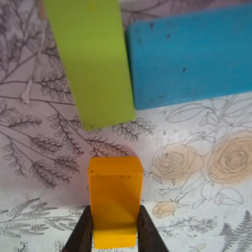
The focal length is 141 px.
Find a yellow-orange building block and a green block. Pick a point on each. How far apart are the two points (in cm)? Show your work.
Yellow-orange building block: at (115, 191), depth: about 7.4 cm
Green block: at (94, 65), depth: about 5.1 cm
Offset across the image: about 5.3 cm
Depth offset = 7.4 - 5.1 = 2.3 cm
Distance = sqrt(offset across the image^2 + depth offset^2) = sqrt(5.3^2 + 2.3^2) = 5.8 cm
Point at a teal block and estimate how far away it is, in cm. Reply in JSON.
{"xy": [225, 59], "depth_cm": 5.3}
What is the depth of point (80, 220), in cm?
7.8
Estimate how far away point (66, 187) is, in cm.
8.8
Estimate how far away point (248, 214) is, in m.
0.111
